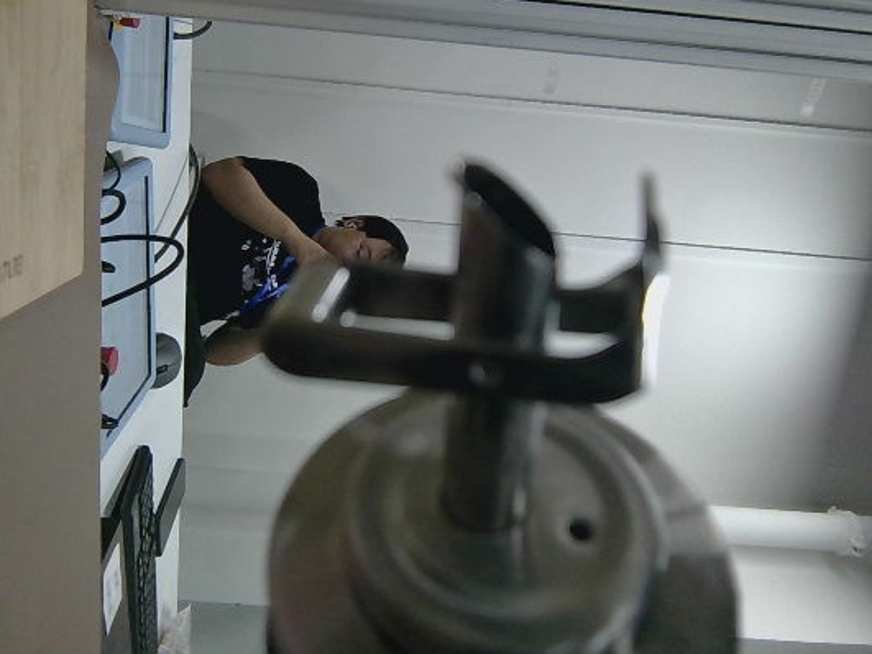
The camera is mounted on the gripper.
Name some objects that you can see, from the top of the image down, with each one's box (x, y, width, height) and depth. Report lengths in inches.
1. blue tray: [110, 15, 62, 133], 33.7 in
2. blue tray: [100, 158, 56, 296], 34.7 in
3. black computer mouse: [153, 332, 29, 56], 43.4 in
4. black keyboard: [117, 445, 41, 209], 38.7 in

